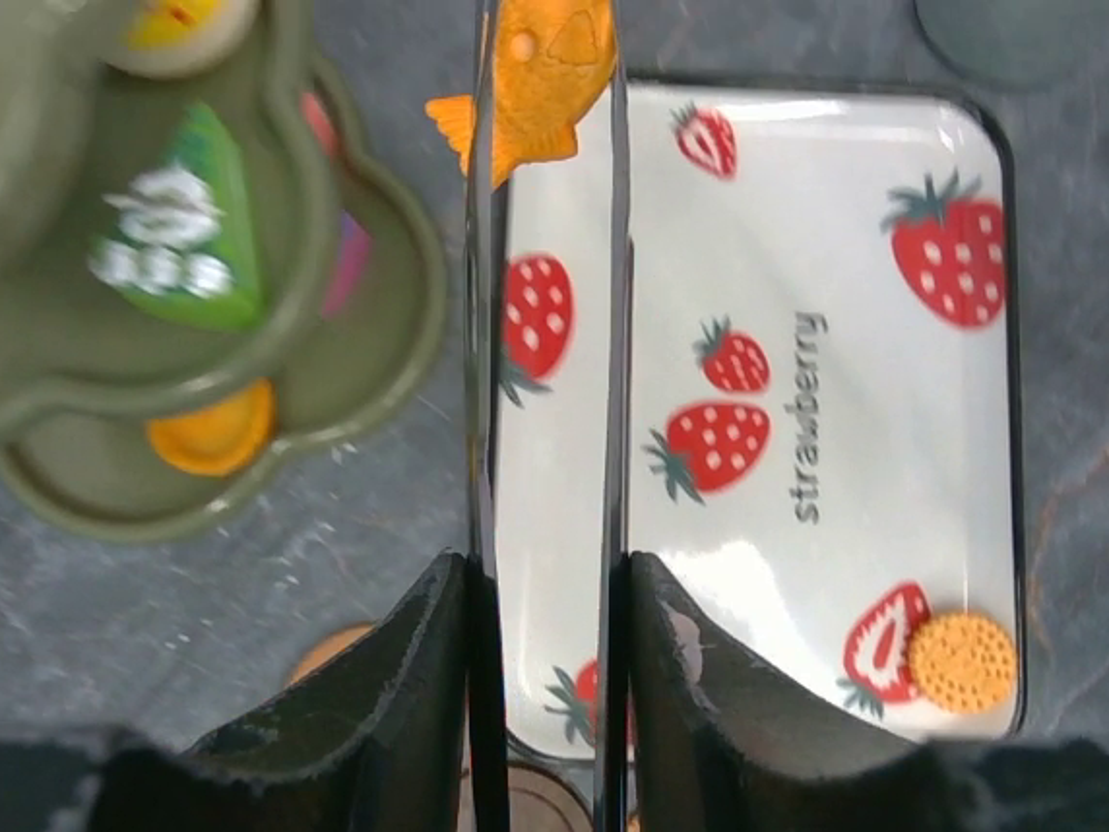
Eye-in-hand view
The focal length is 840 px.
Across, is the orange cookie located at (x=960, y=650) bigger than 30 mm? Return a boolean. true
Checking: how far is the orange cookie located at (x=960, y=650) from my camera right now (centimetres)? Roughly 39.8 cm.
